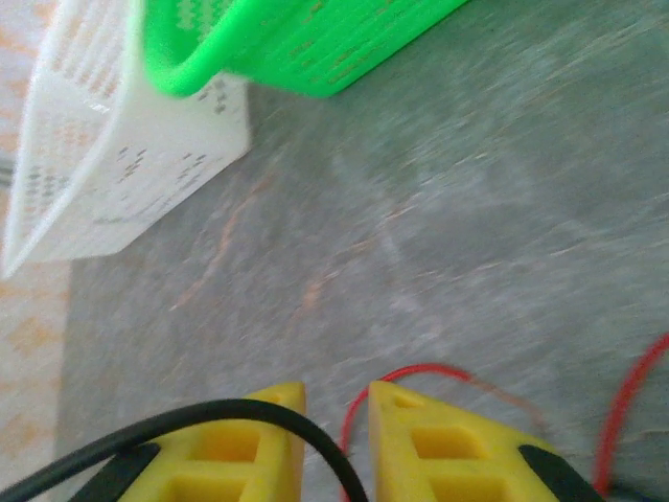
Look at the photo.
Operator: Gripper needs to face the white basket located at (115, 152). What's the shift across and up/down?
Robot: left: 12.8 cm, up: 2.0 cm
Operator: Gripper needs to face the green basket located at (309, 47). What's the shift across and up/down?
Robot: left: 1.4 cm, up: 7.3 cm
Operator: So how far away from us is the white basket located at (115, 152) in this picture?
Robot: 23.2 cm
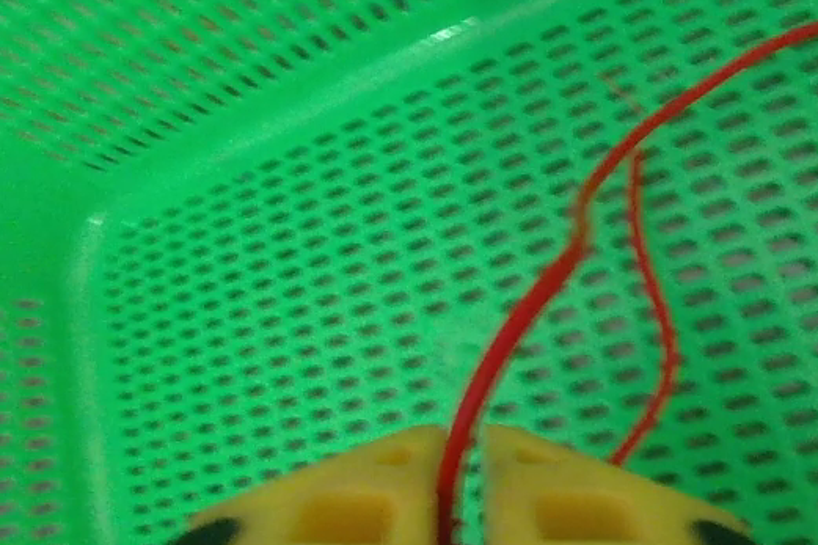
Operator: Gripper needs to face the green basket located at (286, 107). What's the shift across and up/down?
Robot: left: 6.0 cm, up: 1.8 cm
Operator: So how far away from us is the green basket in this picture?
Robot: 20.6 cm
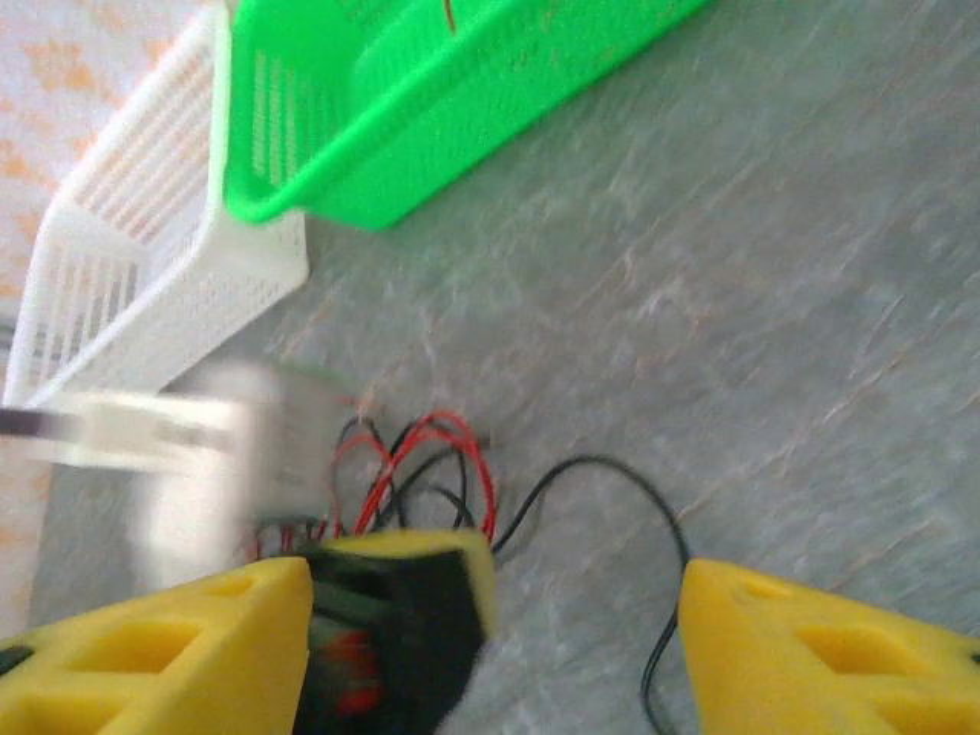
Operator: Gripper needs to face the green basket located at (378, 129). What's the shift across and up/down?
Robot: left: 6.1 cm, up: 4.6 cm
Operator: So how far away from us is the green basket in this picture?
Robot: 30.7 cm
